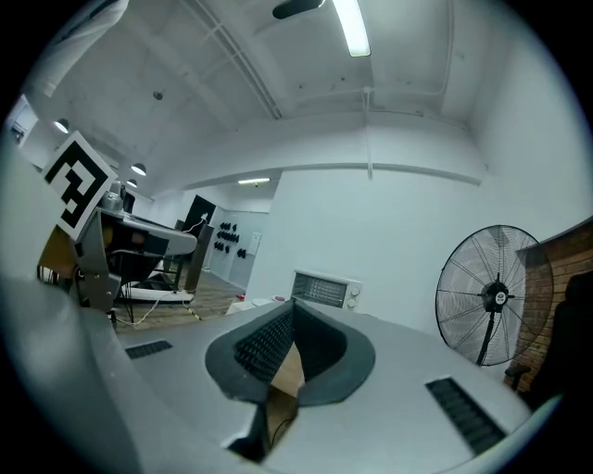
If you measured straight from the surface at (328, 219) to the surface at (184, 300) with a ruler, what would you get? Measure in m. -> 2.174 m
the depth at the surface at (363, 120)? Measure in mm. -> 1352 mm
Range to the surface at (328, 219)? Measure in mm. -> 1212 mm
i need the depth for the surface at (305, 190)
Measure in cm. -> 139.7 cm
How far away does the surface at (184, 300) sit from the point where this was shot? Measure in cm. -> 155.2 cm
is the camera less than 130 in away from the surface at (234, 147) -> yes
